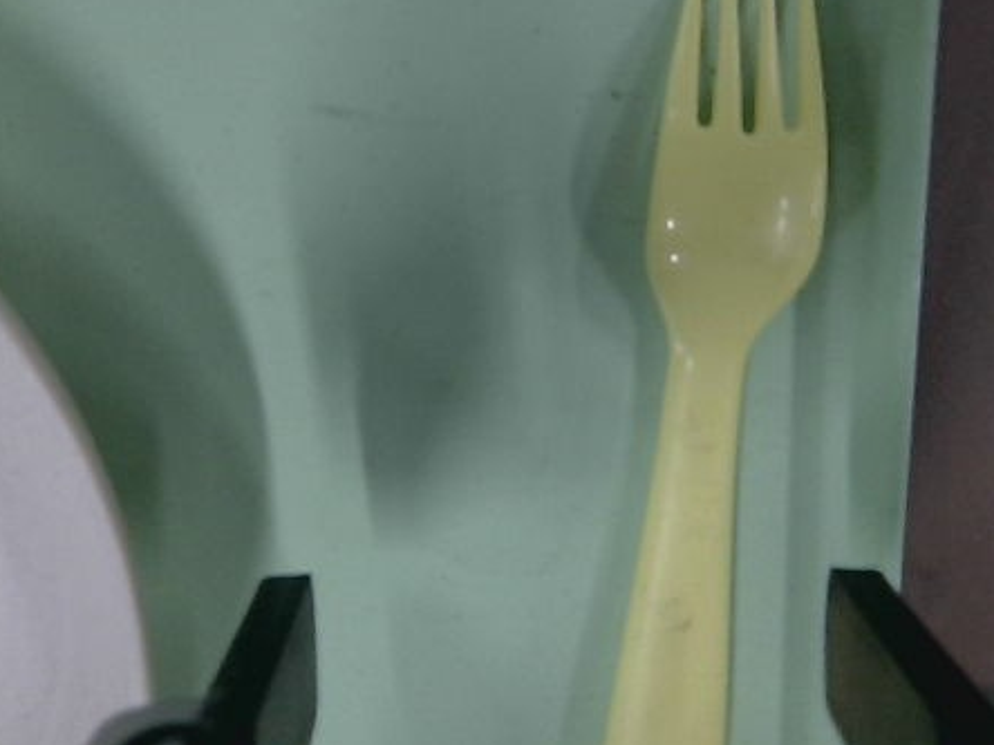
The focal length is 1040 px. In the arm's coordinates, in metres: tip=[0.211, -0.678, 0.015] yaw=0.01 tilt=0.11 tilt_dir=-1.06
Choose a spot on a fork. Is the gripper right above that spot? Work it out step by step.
Fork: pixel (737, 193)
Going straight down, the gripper lands at: (558, 571)
Offset right in the picture ≈ 0.027 m
Offset up in the picture ≈ 0.064 m
Picture right, in the arm's axes = (cos(yaw), sin(yaw)) = (cos(0.01), sin(0.01)) = (1.000, 0.010)
Picture up, in the arm's axes = (-sin(yaw), cos(yaw)) = (-0.010, 1.000)
Move = offset right × picture right + offset up × picture up = 0.027 × (1.000, 0.010) + 0.064 × (-0.010, 1.000) = (0.026, 0.064) m
Target = tip + move = (0.211, -0.678) + (0.026, 0.064) = (0.237, -0.614) m
Length of the move = √(0.026² + 0.064²) = 0.069 m
Lined up (within 0.02 m)? 0.069 ≥ 0.02, so no
